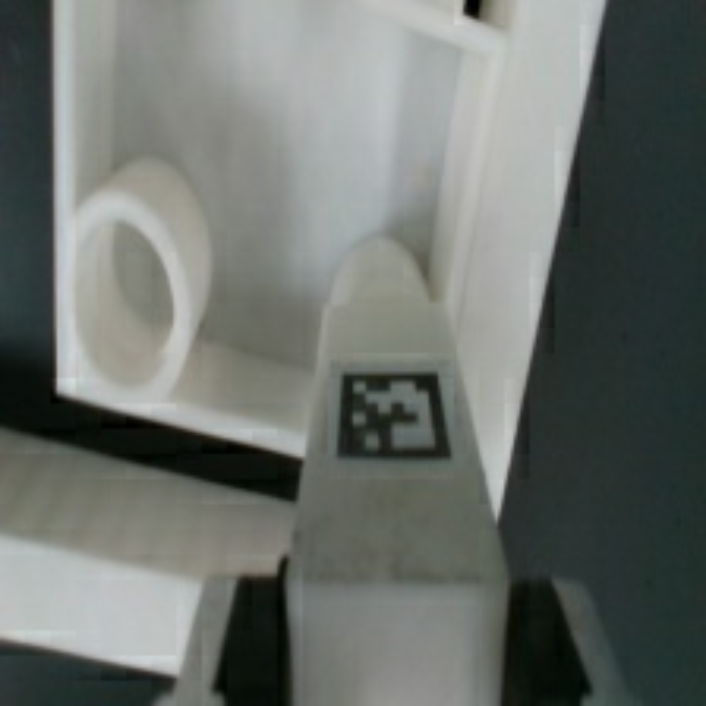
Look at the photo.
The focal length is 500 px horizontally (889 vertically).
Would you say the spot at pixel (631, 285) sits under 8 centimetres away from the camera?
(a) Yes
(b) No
(b)
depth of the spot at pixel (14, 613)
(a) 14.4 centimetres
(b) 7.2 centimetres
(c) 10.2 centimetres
(a)
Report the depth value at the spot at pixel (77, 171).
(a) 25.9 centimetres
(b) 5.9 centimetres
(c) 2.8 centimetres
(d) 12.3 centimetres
(d)
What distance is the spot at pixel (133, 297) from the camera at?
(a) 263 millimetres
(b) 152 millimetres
(b)
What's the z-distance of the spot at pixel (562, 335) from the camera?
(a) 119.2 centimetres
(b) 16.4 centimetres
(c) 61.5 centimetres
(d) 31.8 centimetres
(b)
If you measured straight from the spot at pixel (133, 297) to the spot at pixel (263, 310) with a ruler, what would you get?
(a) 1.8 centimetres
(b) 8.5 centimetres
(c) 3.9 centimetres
(c)
